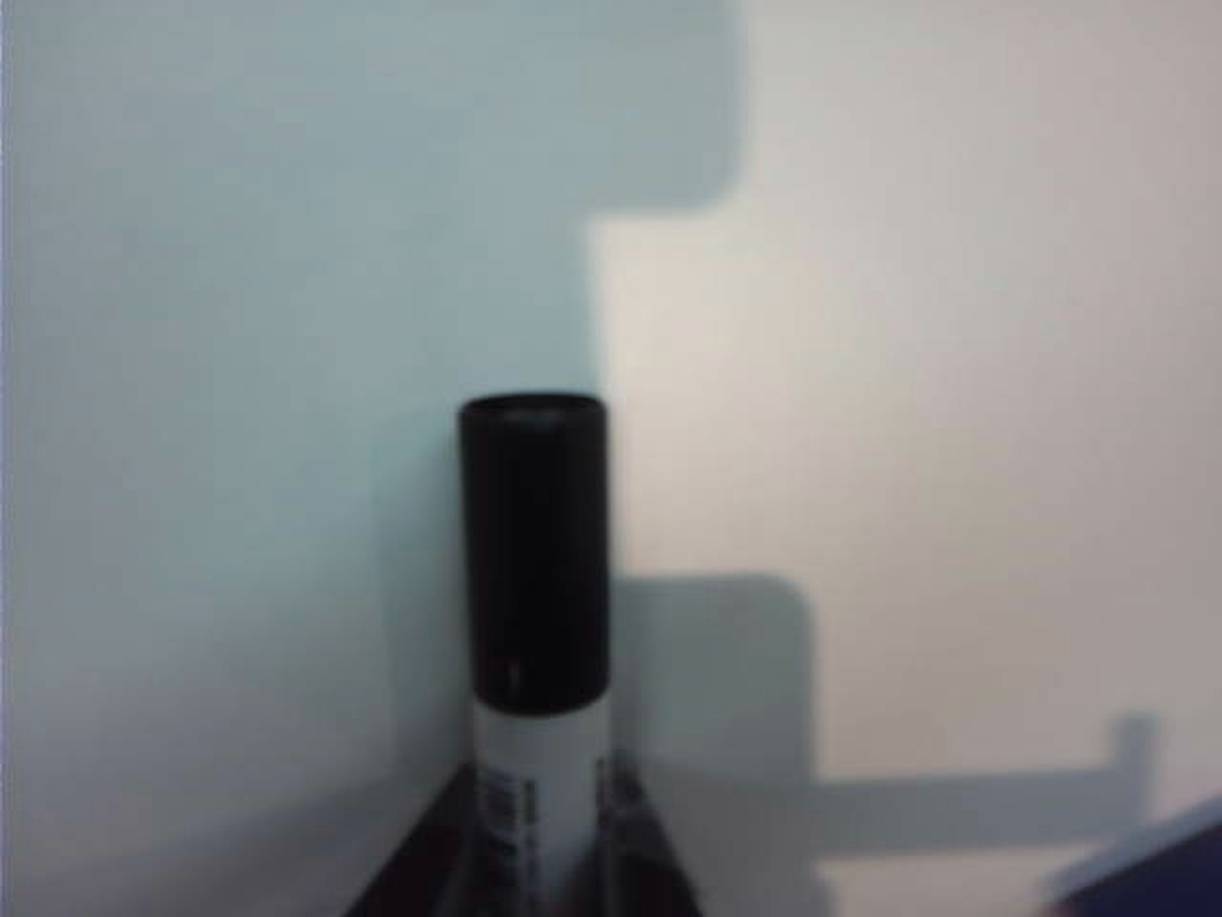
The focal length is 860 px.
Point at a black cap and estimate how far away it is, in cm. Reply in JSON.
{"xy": [531, 444], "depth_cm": 7.9}
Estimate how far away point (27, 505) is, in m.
0.09
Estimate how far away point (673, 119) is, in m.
0.08
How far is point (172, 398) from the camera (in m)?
0.09
